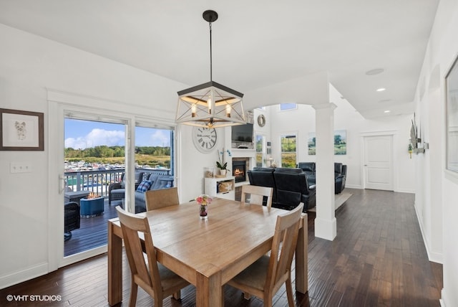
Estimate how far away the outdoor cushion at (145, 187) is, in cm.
348.8
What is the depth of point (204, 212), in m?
1.963
